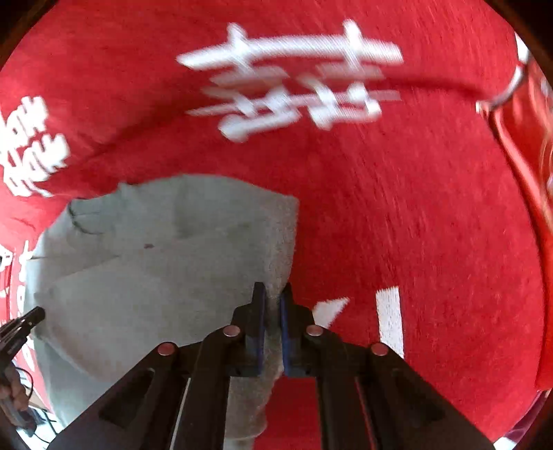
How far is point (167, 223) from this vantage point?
0.516ft

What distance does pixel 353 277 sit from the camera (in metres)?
0.13

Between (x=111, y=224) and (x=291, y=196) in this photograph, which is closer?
(x=291, y=196)

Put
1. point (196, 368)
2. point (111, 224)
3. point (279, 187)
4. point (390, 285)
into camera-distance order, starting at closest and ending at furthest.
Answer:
point (196, 368), point (390, 285), point (279, 187), point (111, 224)

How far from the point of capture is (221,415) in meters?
0.04

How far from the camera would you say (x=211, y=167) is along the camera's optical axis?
0.17 m

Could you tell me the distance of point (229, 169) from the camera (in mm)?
164

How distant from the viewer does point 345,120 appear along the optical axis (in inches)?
5.85

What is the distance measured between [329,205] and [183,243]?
107 mm

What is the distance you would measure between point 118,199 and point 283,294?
201 mm

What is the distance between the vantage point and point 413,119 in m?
0.14

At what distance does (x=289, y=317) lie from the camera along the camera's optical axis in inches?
3.44

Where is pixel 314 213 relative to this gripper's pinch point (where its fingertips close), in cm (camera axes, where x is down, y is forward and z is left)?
(-5.2, 1.2, -2.9)

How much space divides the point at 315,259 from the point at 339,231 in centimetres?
2.5

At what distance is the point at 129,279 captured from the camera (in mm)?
160

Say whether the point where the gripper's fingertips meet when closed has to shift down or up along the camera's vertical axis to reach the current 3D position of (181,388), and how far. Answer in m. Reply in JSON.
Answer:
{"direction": "down", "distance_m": 0.019}

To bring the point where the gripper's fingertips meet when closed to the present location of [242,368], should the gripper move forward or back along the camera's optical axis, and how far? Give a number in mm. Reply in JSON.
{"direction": "back", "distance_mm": 65}

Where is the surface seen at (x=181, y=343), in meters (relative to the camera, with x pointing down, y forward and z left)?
(0.076, 0.127, 0.063)

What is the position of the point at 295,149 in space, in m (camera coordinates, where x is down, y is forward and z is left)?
(-0.066, 0.154, -0.019)

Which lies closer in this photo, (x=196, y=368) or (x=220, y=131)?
(x=196, y=368)

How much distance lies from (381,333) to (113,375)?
9.76 inches

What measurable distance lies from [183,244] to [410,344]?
7.04 inches

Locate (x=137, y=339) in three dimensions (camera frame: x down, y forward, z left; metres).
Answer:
(0.087, 0.138, 0.112)

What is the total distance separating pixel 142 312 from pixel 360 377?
0.531 feet

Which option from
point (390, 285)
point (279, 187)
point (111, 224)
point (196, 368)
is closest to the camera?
point (196, 368)

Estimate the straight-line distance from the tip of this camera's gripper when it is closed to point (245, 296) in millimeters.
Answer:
17

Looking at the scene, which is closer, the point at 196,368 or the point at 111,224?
the point at 196,368
